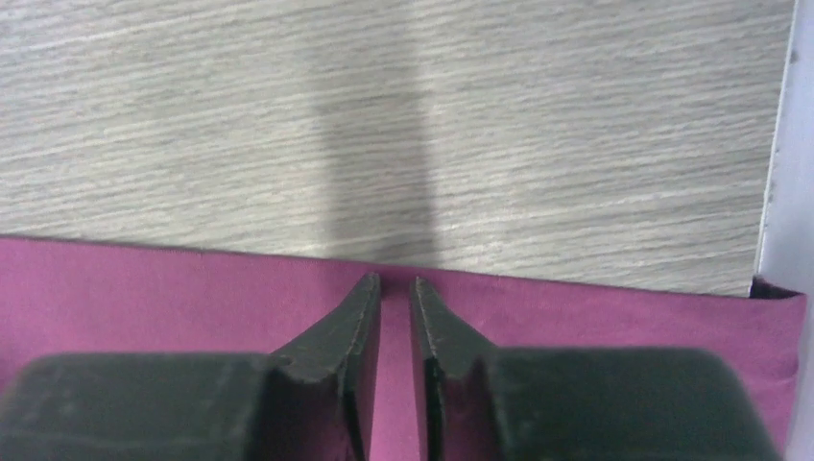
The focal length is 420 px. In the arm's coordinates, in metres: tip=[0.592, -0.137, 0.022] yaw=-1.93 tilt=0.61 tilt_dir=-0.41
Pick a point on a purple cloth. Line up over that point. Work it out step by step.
Purple cloth: at (91, 297)
Where the gripper would land: (393, 283)
Error right in the image: about -0.111 m
Error up in the image: about -0.005 m
Image right, in the arm's axes = (cos(yaw), sin(yaw)) = (cos(-1.93), sin(-1.93)) = (-0.352, -0.936)
Image up, in the arm's axes = (-sin(yaw), cos(yaw)) = (0.936, -0.352)
Move = error right * image right + error up * image up = -0.111 * (-0.352, -0.936) + (-0.005) * (0.936, -0.352) = (0.034, 0.106) m
Goal = tip + move = (0.592, -0.137) + (0.034, 0.106) = (0.626, -0.031) m
Length of the move = sqrt(0.034^2 + 0.106^2) = 0.111 m
Already lined up (within 0.02 m)? 0.111 >= 0.02, so no
